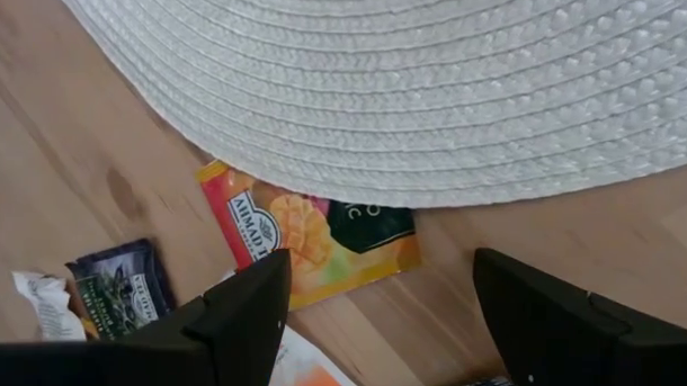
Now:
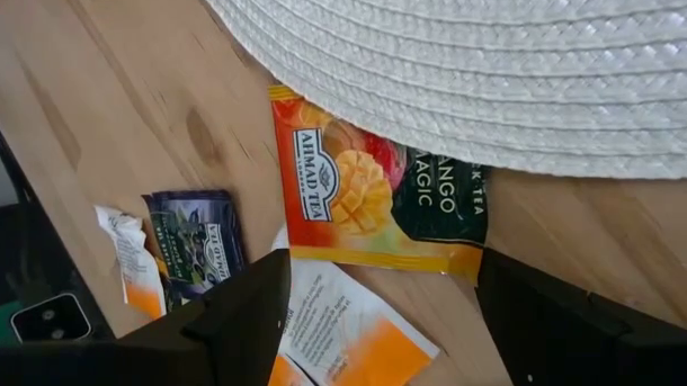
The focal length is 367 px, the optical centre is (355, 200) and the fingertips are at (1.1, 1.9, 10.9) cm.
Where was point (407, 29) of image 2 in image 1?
[288, 97]
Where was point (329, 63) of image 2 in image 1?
[229, 126]
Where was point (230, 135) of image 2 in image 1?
[150, 191]
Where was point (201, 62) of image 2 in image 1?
[119, 126]
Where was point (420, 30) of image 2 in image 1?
[298, 98]
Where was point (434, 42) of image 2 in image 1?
[309, 107]
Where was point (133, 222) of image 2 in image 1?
[55, 283]
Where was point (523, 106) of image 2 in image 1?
[379, 155]
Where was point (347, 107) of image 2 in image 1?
[247, 161]
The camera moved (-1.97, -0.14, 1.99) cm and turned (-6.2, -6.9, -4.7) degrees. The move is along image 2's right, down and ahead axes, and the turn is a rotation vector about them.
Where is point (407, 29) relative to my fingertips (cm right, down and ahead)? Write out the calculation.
Same point in image 1: (288, 97)
Lens distortion: small
Without the rotation = (288, 97) rotated by (6.2, 6.9, 4.7) degrees = (342, 51)
Shift in x = 342 − 407 = -65 px
Pixels from centre = 342 − 355 = -13 px
Depth = (focal length × move right − pixels from centre × move ahead) ÷ shift = (367 × (-1.97) − (-13) × 1.99) ÷ (-65) = (-722.99 − (-25.87)) ÷ (-65) = -697.12 ÷ (-65) = 10.7 cm
Right of the camera = (x − centre x) × depth ÷ focal length = (407 − 355) × 10.7 ÷ 367 = 1.5 cm
Down from the camera = (y − centre y) × depth ÷ focal length = (29 − 200) × 10.7 ÷ 367 = -5.0 cm
From the fingertips = (right, down, depth) − fingertips = (1.5, -5.0, 10.7) − (1.1, 1.9, 10.9) = (0.4, -6.9, -0.2) cm
If I closed now, would that point be between the fingertips? no
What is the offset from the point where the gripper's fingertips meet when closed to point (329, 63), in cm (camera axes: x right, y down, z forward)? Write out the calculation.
Same point in image 1: (229, 126)
Lens distortion: small
Without the rotation = (229, 126) rotated by (6.2, 6.9, 4.7) degrees = (282, 78)
Shift in x = 282 − 329 = -47 px
Pixels from centre = 282 − 355 = -73 px
Depth = (focal length × move right − pixels from centre × move ahead) ÷ shift = (367 × (-1.97) − (-73) × 1.99) ÷ (-47) = (-722.99 − (-145.27)) ÷ (-47) = -577.72 ÷ (-47) = 12.3 cm
Right of the camera = (x − centre x) × depth ÷ focal length = (329 − 355) × 12.3 ÷ 367 = -0.9 cm
Down from the camera = (y − centre y) × depth ÷ focal length = (63 − 200) × 12.3 ÷ 367 = -4.6 cm
From the fingertips = (right, down, depth) − fingertips = (-0.9, -4.6, 12.3) − (1.1, 1.9, 10.9) = (-2.0, -6.5, 1.4) cm
If I closed now, would that point be between the fingertips? no
